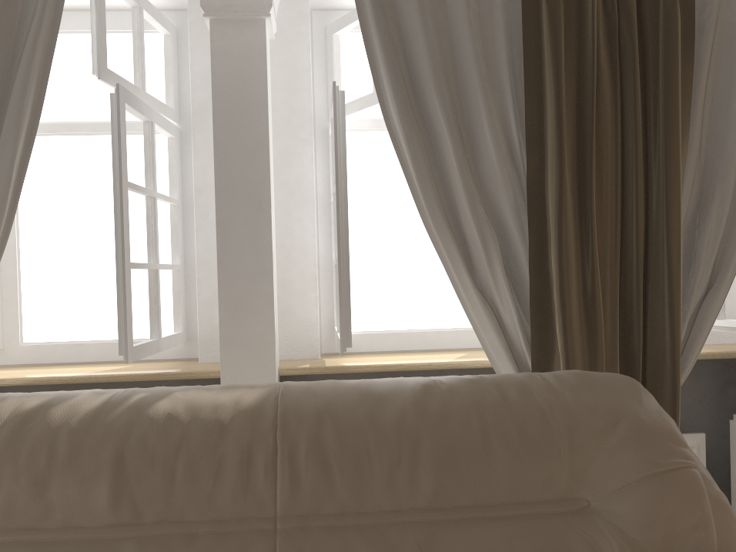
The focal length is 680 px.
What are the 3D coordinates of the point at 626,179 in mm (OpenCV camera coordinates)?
(814, -303, 2164)

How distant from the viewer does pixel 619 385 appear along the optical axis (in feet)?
5.23

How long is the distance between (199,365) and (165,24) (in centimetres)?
139

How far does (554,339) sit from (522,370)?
18 cm

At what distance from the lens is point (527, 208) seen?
2.12 m

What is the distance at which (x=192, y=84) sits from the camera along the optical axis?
9.22 feet

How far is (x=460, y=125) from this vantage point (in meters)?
2.20

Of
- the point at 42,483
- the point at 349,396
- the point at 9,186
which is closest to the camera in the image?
the point at 42,483

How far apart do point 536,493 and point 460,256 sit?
0.91 metres

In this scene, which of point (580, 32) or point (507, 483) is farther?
point (580, 32)

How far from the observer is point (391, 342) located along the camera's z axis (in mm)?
2984

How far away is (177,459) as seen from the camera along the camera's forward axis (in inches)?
54.1

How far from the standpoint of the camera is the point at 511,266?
2.23m

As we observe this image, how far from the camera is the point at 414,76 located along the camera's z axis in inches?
86.3

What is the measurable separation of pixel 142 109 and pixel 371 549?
1.79m

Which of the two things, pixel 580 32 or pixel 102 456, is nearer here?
pixel 102 456

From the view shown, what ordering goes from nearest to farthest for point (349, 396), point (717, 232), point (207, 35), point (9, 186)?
1. point (349, 396)
2. point (9, 186)
3. point (717, 232)
4. point (207, 35)

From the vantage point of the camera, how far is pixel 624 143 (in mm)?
2168

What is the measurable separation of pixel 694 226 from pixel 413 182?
0.95 m

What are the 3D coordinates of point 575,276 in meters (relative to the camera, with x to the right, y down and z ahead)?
(0.63, 0.00, 2.08)

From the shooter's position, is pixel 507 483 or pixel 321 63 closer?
pixel 507 483

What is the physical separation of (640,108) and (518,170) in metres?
0.41

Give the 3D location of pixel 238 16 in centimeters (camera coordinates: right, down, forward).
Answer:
(-46, -93, 244)
